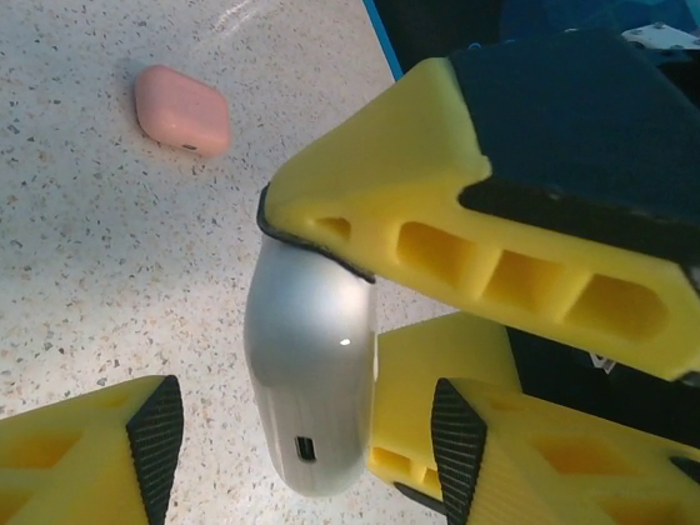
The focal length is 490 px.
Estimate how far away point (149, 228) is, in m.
0.244
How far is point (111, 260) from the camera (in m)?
0.222
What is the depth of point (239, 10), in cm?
38.4
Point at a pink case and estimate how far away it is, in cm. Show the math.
Position in the image: (181, 111)
Edge pixels: (135, 94), (229, 126)
Size in the image = sqrt((229 - 135)**2 + (126 - 94)**2) = 99 px
Physical size ~ 5.5 cm
Depth = focal length * physical size / size in the image = 490 * 5.5 / 99 = 27.2 cm
